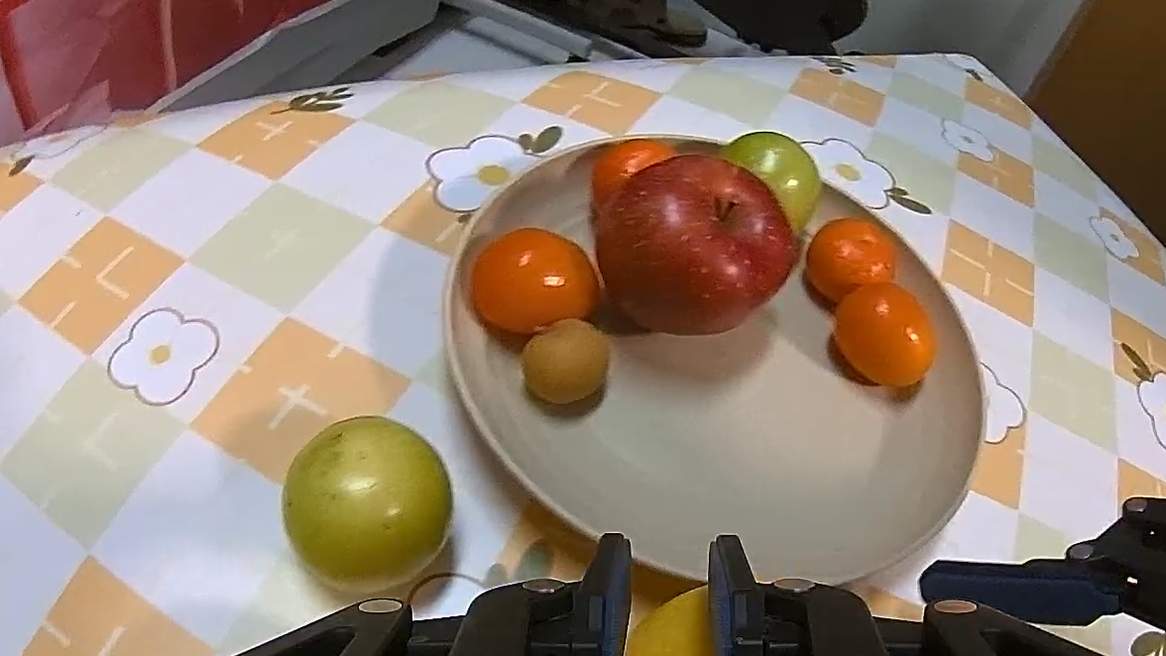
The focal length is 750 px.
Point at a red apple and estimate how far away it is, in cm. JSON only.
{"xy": [696, 243], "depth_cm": 22.6}
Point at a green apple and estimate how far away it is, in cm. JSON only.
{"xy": [773, 154], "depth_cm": 28.3}
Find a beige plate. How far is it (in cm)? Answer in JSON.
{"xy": [741, 430], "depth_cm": 25.7}
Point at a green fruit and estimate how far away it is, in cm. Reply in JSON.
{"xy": [366, 497], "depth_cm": 17.3}
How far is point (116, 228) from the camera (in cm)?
24.1
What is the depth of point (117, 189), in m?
0.25
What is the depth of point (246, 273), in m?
0.25
